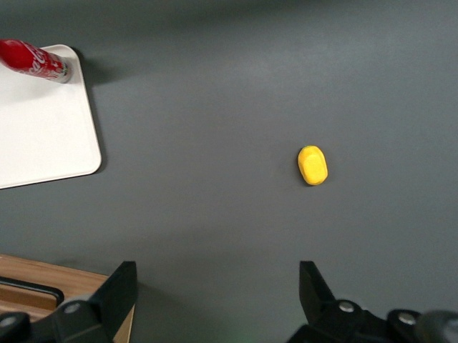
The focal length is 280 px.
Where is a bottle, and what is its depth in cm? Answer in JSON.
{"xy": [32, 58], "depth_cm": 45.7}
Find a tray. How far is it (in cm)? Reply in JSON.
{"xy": [43, 136], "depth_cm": 58.8}
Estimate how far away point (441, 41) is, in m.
0.540
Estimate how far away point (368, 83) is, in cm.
55.4
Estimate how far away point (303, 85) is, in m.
0.558
